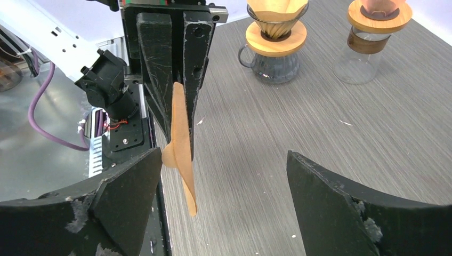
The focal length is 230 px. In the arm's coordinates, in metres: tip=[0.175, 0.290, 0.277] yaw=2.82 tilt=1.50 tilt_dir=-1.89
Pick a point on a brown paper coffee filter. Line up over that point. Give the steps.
Brown paper coffee filter: at (176, 154)
Spot straight below the gripper: (243, 235)
Offset right in the picture ≈ -0.040 m
Offset up in the picture ≈ 0.015 m
Picture right, in the arm's axes = (cos(yaw), sin(yaw)) = (cos(2.82), sin(2.82)) = (-0.949, 0.316)
Picture up, in the arm's axes = (-sin(yaw), cos(yaw)) = (-0.316, -0.949)
Move = offset right × picture right + offset up × picture up = -0.040 × (-0.949, 0.316) + 0.015 × (-0.316, -0.949) = (0.033, -0.027) m
Target = tip + move = (0.175, 0.290) + (0.033, -0.027) = (0.208, 0.263) m
Length of the move = √(0.033² + (-0.027)²) = 0.043 m
Already lined up (within 0.02 m)? 0.043 ≥ 0.02, so no
